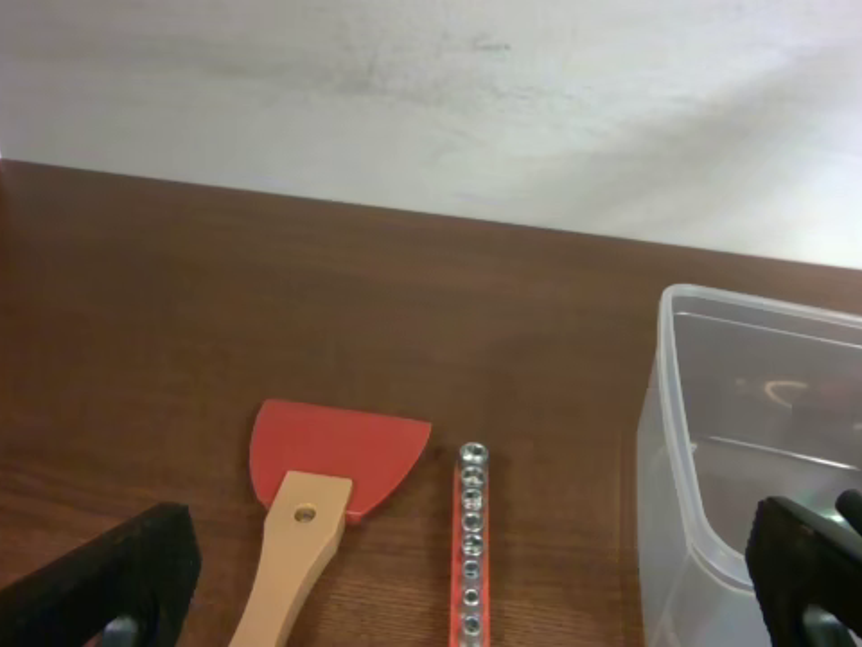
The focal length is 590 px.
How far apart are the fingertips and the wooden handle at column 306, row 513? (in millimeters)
204 millimetres
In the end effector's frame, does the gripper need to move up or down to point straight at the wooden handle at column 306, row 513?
down
